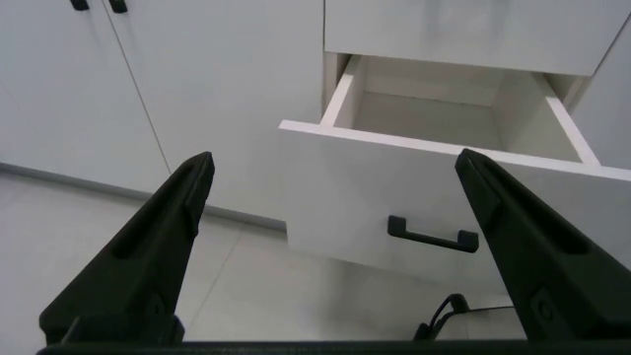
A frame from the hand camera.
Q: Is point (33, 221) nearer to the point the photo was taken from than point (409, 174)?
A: no
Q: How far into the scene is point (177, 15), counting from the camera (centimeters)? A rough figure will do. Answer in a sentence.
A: As far as I can tell, point (177, 15) is 53cm from the camera.
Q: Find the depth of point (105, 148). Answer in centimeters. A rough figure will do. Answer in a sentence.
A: Point (105, 148) appears at a camera distance of 81cm.
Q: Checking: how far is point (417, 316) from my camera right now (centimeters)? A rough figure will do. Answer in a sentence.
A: The depth of point (417, 316) is 72cm.
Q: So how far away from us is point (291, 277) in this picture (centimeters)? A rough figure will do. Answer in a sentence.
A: Point (291, 277) sits 79cm from the camera.
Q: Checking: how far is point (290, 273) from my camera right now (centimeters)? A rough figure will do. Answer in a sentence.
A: Seen from the camera, point (290, 273) lies at a depth of 79cm.
